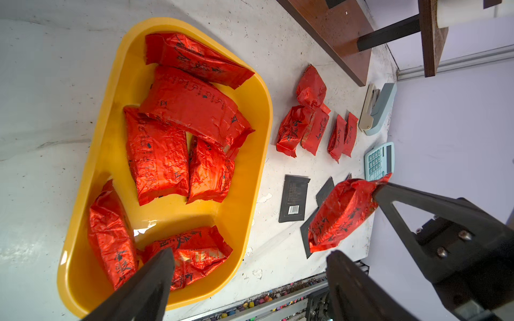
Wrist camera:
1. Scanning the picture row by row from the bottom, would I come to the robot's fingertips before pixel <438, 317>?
no
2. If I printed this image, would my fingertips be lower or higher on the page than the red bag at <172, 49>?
lower
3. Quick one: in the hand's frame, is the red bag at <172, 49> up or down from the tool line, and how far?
up 9.7 centimeters
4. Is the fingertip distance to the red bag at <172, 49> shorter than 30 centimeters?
yes
